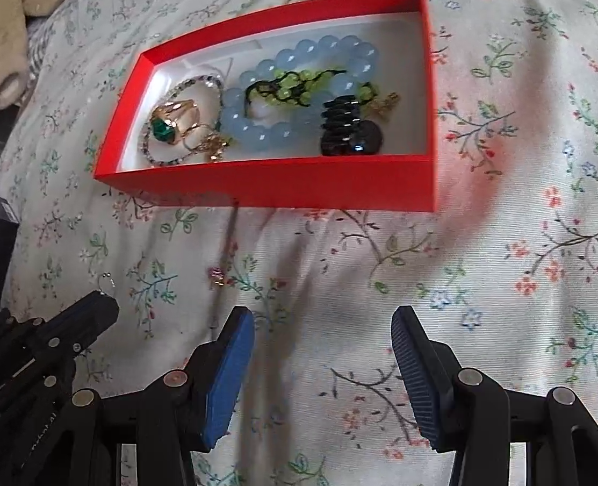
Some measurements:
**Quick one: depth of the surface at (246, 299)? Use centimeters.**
17.5

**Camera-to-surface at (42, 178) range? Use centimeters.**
27.8

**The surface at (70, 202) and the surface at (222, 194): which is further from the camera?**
surface at (70, 202)

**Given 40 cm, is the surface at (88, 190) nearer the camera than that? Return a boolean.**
True

